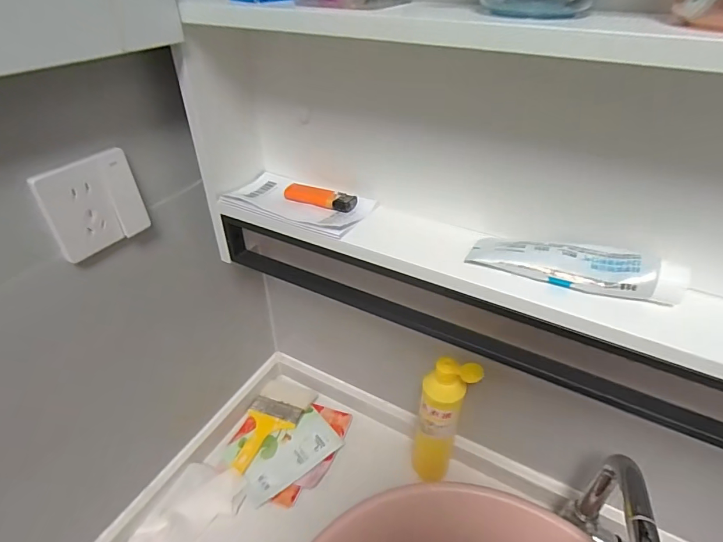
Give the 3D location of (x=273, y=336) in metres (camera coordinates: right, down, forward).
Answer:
(-0.160, 0.119, 0.789)

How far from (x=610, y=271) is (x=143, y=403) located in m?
0.618

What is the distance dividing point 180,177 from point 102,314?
188 millimetres

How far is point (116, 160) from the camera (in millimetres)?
413

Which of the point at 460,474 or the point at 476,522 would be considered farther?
the point at 460,474

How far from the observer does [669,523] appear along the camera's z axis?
2.316 ft

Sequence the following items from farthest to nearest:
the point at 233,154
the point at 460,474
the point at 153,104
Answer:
the point at 460,474 > the point at 233,154 > the point at 153,104

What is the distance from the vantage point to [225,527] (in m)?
0.594

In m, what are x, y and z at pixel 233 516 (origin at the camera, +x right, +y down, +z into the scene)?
(-0.177, 0.342, 0.603)

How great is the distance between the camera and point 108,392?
582 millimetres

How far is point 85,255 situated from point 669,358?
51.0 centimetres

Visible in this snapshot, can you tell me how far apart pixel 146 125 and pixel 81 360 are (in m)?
0.296

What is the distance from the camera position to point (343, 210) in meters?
0.469

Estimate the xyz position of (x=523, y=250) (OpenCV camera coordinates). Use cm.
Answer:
(14.3, -1.8, 38.2)

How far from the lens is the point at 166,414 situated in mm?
654

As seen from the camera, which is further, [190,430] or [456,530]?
[190,430]

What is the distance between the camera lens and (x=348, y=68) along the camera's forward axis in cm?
48.2

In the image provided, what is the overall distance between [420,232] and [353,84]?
18.9 cm

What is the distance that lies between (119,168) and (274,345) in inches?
17.62

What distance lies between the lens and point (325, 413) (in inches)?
28.61

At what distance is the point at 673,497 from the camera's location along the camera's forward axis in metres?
0.708

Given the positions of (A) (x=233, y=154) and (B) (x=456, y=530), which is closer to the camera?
(A) (x=233, y=154)

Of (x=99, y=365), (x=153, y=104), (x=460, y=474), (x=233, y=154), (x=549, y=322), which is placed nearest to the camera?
(x=549, y=322)
